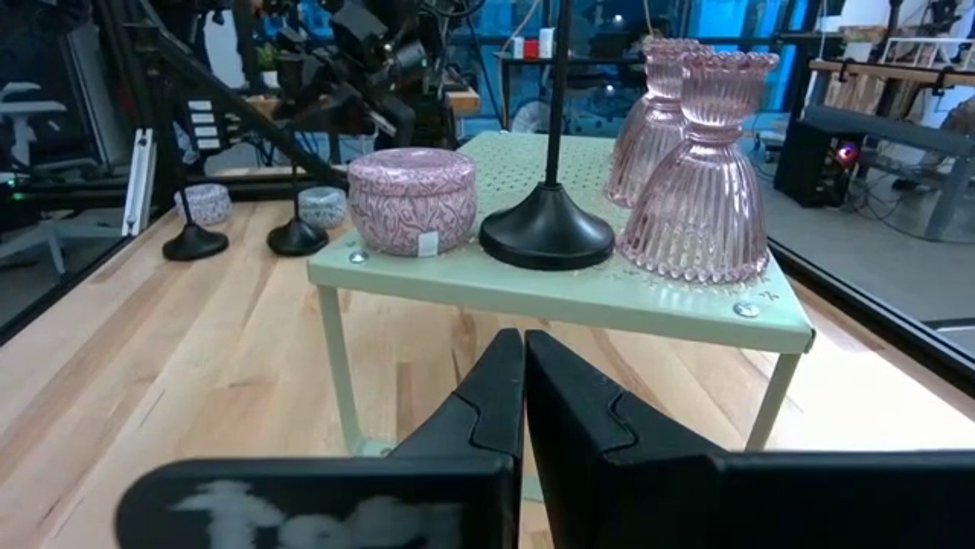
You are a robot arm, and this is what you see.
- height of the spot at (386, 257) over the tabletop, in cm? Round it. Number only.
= 14
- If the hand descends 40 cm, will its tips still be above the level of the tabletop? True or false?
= False.
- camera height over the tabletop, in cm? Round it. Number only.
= 25
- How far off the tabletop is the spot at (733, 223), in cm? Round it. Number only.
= 16
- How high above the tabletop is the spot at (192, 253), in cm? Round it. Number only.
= 0
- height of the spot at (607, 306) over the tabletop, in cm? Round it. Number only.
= 14
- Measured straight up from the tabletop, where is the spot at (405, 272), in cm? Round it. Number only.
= 14
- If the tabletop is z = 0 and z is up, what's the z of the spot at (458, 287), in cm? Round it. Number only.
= 14
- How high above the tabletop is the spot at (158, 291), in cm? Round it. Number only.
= 0
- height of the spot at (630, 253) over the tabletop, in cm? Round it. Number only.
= 14
